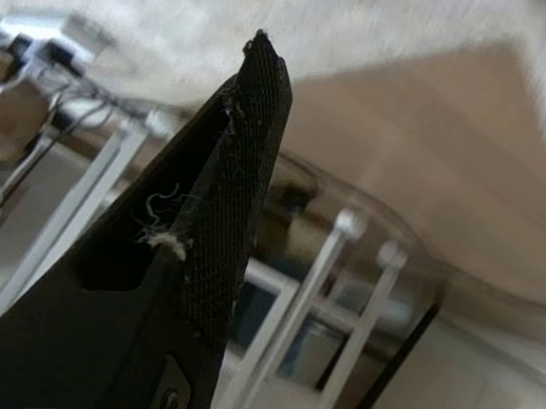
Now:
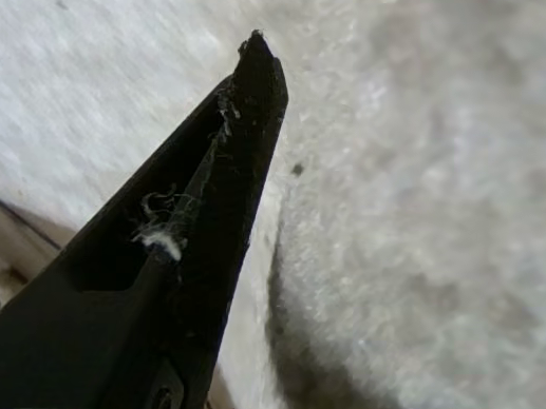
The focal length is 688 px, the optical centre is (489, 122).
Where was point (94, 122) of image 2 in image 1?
out of view
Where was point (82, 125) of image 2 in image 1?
out of view
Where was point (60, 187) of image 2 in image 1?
[202, 43]
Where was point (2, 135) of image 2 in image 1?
[141, 17]
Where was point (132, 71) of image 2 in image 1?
out of view
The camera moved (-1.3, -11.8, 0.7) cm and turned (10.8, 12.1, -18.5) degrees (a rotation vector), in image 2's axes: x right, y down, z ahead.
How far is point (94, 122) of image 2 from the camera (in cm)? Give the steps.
Same point in image 1: out of view, so can't triangulate
Depth ≈ 41.5 cm
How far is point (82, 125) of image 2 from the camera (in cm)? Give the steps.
Same point in image 1: out of view, so can't triangulate
Depth ≈ 43.3 cm
